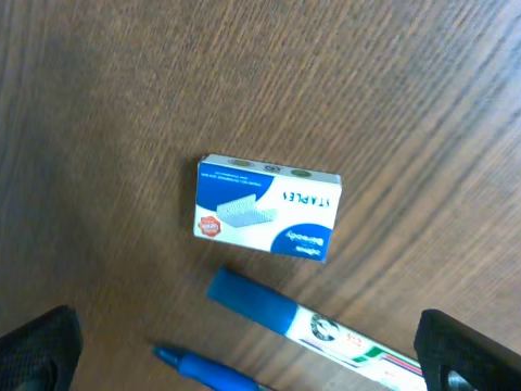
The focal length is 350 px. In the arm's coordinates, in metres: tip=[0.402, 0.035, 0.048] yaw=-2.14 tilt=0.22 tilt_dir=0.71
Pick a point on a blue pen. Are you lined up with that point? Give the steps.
Blue pen: at (199, 368)
Where the gripper would land: (273, 246)
Error right in the picture ≈ -0.036 m
Error up in the picture ≈ -0.078 m
Picture right, in the arm's axes = (cos(yaw), sin(yaw)) = (cos(-2.14), sin(-2.14)) = (-0.539, -0.842)
Picture up, in the arm's axes = (-sin(yaw), cos(yaw)) = (0.842, -0.539)
Move = error right × picture right + error up × picture up = -0.036 × (-0.539, -0.842) + (-0.078) × (0.842, -0.539) = (-0.046, 0.072) m
Target = tip + move = (0.402, 0.035) + (-0.046, 0.072) = (0.356, 0.107) m
Length of the move = √((-0.046)² + 0.072²) = 0.085 m
Lined up (within 0.02 m)? 0.085 ≥ 0.02, so no
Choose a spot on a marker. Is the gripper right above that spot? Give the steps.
Marker: at (237, 292)
Where the gripper would land: (273, 246)
Error right in the picture ≈ -0.015 m
Error up in the picture ≈ -0.026 m
Picture right, in the arm's axes = (cos(yaw), sin(yaw)) = (cos(-2.14), sin(-2.14)) = (-0.539, -0.842)
Picture up, in the arm's axes = (-sin(yaw), cos(yaw)) = (0.842, -0.539)
Move = error right × picture right + error up × picture up = -0.015 × (-0.539, -0.842) + (-0.026) × (0.842, -0.539) = (-0.014, 0.027) m
Target = tip + move = (0.402, 0.035) + (-0.014, 0.027) = (0.388, 0.062) m
Length of the move = √((-0.014)² + 0.027²) = 0.030 m
Lined up (within 0.02 m)? 0.030 ≥ 0.02, so no
